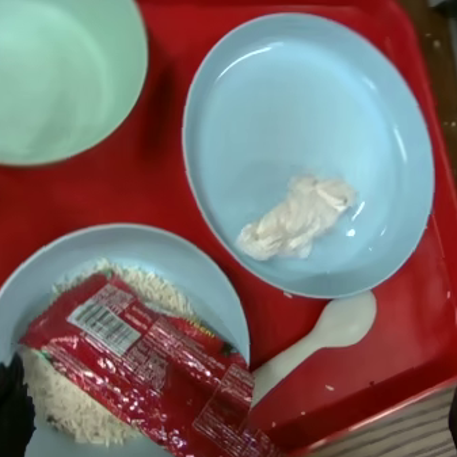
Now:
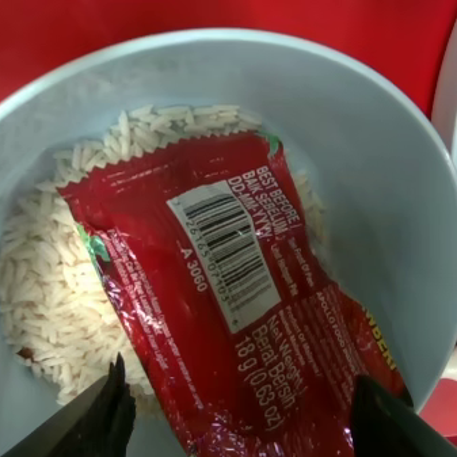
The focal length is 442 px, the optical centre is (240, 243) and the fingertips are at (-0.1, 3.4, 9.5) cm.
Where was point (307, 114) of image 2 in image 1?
[131, 248]
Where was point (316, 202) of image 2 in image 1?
[166, 283]
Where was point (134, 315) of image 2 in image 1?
[74, 374]
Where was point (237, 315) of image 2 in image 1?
[119, 347]
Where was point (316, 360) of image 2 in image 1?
[171, 351]
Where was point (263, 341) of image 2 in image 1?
[137, 353]
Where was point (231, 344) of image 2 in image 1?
[122, 361]
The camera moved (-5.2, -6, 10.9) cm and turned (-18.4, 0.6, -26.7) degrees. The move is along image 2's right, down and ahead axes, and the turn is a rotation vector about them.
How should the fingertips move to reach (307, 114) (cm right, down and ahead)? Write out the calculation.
In image 1: (131, 248)
Lens distortion: small
With the camera's turn undone = (131, 248) rotated by (18.4, -0.6, 26.7) degrees = (163, 51)
Disparity in x = 163 - 307 = -144 px
Pixels from centre = 163 - 240 = -77 px
Depth = (focal length · move right - pixels from centre · move ahead) / disparity = (442 · (-5.2) - (-77) · 10.9) / (-144) = (-2298.4 - (-839.3)) / (-144) = -1459.1 / (-144) = 10.1 cm
Right of the camera = (x - centre x) · depth / focal length = (307 - 240) · 10.1 / 442 = 1.5 cm
Down from the camera = (y - centre y) · depth / focal length = (114 - 243) · 10.1 / 442 = -2.9 cm
From the fingertips = (right, down, depth) - fingertips = (1.5, -2.9, 10.1) - (-0.1, 3.4, 9.5) = (1.6, -6.3, 0.6) cm
Between the fingers? no
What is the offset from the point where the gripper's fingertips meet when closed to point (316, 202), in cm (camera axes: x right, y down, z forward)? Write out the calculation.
In image 1: (166, 283)
Lens distortion: small
With the camera's turn undone = (166, 283) rotated by (18.4, -0.6, 26.7) degrees = (182, 104)
Disparity in x = 182 - 316 = -134 px
Pixels from centre = 182 - 240 = -58 px
Depth = (focal length · move right - pixels from centre · move ahead) / disparity = (442 · (-5.2) - (-58) · 10.9) / (-134) = (-2298.4 - (-632.2)) / (-134) = -1666.2 / (-134) = 12.4 cm
Right of the camera = (x - centre x) · depth / focal length = (316 - 240) · 12.4 / 442 = 2.1 cm
Down from the camera = (y - centre y) · depth / focal length = (202 - 243) · 12.4 / 442 = -1.2 cm
From the fingertips = (right, down, depth) - fingertips = (2.1, -1.2, 12.4) - (-0.1, 3.4, 9.5) = (2.2, -4.6, 2.9) cm
Between the fingers? no
